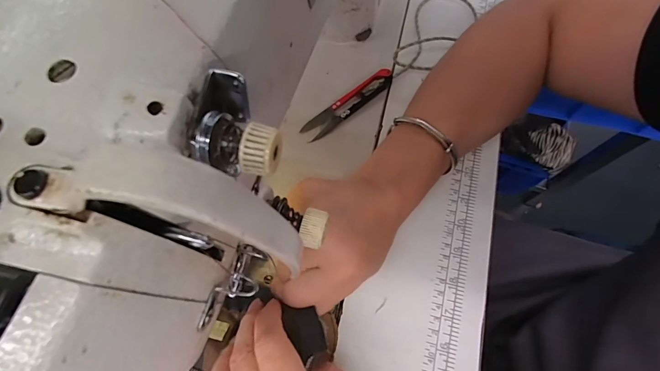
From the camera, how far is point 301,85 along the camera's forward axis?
35.6 cm

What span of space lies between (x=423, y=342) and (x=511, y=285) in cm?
20.8

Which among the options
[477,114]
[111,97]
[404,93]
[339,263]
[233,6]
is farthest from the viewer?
[404,93]

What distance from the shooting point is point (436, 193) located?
318 millimetres

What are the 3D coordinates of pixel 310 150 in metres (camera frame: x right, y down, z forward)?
(-0.019, -0.034, 0.338)

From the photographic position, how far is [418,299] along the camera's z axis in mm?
287

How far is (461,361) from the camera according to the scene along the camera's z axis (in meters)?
0.269

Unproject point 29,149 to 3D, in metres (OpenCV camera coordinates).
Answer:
(-0.076, -0.009, 0.090)

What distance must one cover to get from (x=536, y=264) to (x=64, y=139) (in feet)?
1.530

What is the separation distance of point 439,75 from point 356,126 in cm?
8.7

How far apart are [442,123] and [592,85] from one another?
117 mm

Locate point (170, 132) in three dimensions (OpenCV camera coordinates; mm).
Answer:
(-43, -14, 96)

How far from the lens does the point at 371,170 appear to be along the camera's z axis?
0.906ft

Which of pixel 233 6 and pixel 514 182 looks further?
pixel 514 182

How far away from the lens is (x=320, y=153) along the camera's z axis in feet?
1.108

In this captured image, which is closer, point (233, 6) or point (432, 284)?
point (233, 6)

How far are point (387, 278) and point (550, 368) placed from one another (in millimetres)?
205

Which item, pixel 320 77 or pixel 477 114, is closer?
pixel 477 114

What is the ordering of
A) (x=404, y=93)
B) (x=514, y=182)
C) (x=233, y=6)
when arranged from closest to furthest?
1. (x=233, y=6)
2. (x=404, y=93)
3. (x=514, y=182)

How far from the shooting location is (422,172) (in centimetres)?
26.9

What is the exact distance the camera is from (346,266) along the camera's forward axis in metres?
0.218

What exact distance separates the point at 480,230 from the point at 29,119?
0.301m

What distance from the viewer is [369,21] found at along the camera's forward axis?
1.185 feet
